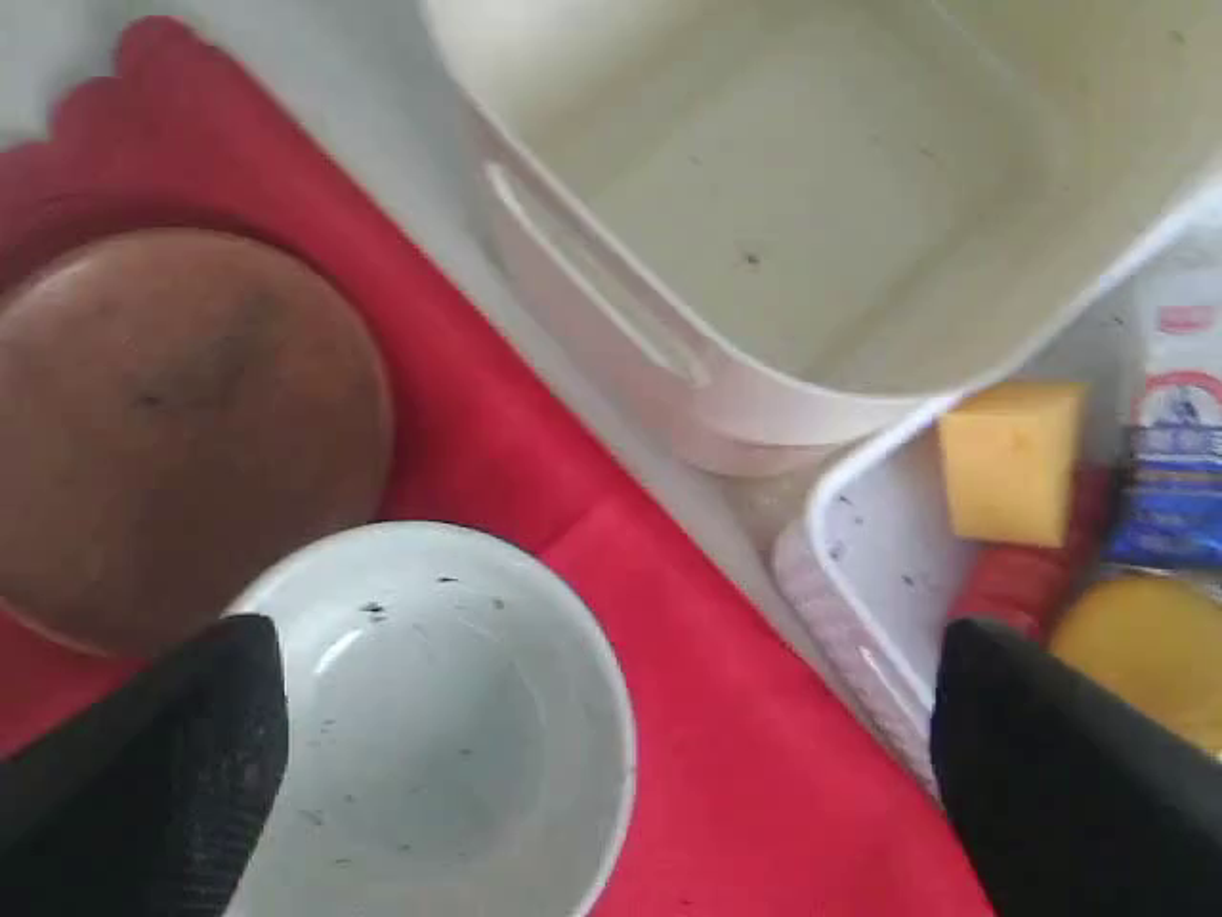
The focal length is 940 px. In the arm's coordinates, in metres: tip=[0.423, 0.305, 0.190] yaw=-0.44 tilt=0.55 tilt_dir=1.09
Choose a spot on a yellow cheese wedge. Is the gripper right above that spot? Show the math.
Yellow cheese wedge: at (1012, 438)
Going straight down, the gripper lands at: (585, 642)
Error right in the image ≈ 0.133 m
Error up in the image ≈ 0.065 m
Image right, in the arm's axes = (cos(yaw), sin(yaw)) = (cos(-0.44), sin(-0.44)) = (0.905, -0.426)
Image up, in the arm's axes = (-sin(yaw), cos(yaw)) = (0.426, 0.905)
Move = error right · image right + error up · image up = 0.133 · (0.905, -0.426) + 0.065 · (0.426, 0.905) = (0.148, 0.002) m
New position = tip + move = (0.423, 0.305) + (0.148, 0.002) = (0.571, 0.307) m
Length of the move = √(0.148² + 0.002²) = 0.148 m
Lined up (within 0.02 m)? 0.148 ≥ 0.02, so no
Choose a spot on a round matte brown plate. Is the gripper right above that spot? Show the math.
Round matte brown plate: at (197, 402)
Going straight down, the gripper lands at: (585, 642)
Error right in the image ≈ -0.135 m
Error up in the image ≈ 0.078 m
Image right, in the arm's axes = (cos(yaw), sin(yaw)) = (cos(-0.44), sin(-0.44)) = (0.905, -0.426)
Image up, in the arm's axes = (-sin(yaw), cos(yaw)) = (0.426, 0.905)
Move = error right · image right + error up · image up = -0.135 · (0.905, -0.426) + 0.078 · (0.426, 0.905) = (-0.089, 0.128) m
New position = tip + move = (0.423, 0.305) + (-0.089, 0.128) = (0.334, 0.433) m
Length of the move = √((-0.089)² + 0.128²) = 0.156 m
Lined up (within 0.02 m)? 0.156 ≥ 0.02, so no
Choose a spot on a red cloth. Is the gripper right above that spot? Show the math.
Red cloth: at (774, 810)
Going straight down, the gripper lands at: (585, 642)
Error right in the image ≈ 0.064 m
Error up in the image ≈ -0.054 m
Image right, in the arm's axes = (cos(yaw), sin(yaw)) = (cos(-0.44), sin(-0.44)) = (0.905, -0.426)
Image up, in the arm's axes = (-sin(yaw), cos(yaw)) = (0.426, 0.905)
Move = error right · image right + error up · image up = 0.064 · (0.905, -0.426) + (-0.054) · (0.426, 0.905) = (0.035, -0.076) m
New position = tip + move = (0.423, 0.305) + (0.035, -0.076) = (0.458, 0.229) m
Length of the move = √(0.035² + (-0.076)²) = 0.084 m
Lined up (within 0.02 m)? 0.084 ≥ 0.02, so no
